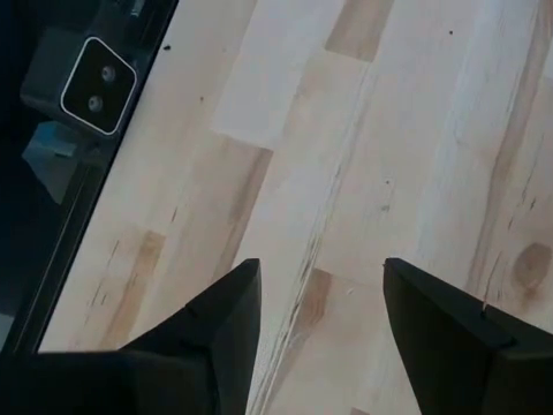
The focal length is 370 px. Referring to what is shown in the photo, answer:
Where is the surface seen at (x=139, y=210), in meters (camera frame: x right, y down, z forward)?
(-0.083, 0.002, 0.231)

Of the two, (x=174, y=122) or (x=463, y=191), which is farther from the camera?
(x=174, y=122)

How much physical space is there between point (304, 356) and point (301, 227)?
0.071 m

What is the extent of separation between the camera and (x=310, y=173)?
0.218 metres

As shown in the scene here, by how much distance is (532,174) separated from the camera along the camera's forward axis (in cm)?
20.0

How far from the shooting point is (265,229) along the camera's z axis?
21.8 centimetres

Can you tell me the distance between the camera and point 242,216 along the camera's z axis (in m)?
0.221

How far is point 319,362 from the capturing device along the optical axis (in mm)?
204

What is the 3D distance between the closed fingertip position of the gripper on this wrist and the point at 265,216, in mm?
113

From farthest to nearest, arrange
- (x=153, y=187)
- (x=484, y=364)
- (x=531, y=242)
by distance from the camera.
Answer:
(x=153, y=187) → (x=531, y=242) → (x=484, y=364)

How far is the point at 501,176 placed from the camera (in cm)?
20.2

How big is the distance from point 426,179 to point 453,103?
0.157 ft

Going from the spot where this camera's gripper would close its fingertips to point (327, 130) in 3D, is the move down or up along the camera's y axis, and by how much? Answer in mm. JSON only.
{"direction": "up", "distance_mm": 64}

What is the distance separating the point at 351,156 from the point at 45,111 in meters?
0.164

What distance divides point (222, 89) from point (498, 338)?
21.0 cm

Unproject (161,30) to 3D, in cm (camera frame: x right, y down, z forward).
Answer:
(-7.4, -11.4, 24.4)

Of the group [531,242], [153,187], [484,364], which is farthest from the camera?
[153,187]

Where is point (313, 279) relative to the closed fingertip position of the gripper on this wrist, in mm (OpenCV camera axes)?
(6, 22, 101)

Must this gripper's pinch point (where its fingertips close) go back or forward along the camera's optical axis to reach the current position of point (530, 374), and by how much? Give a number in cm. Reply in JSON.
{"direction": "back", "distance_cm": 5.9}

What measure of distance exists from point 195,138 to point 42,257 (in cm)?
12.0

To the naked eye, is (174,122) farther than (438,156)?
Yes

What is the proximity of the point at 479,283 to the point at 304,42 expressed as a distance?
17.4 centimetres

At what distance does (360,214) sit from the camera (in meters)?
0.211

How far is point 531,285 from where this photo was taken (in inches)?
7.57

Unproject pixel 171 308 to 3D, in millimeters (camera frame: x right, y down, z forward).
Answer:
(-61, 59, 220)

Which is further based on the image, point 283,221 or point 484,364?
point 283,221

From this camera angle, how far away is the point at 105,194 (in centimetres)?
23.6
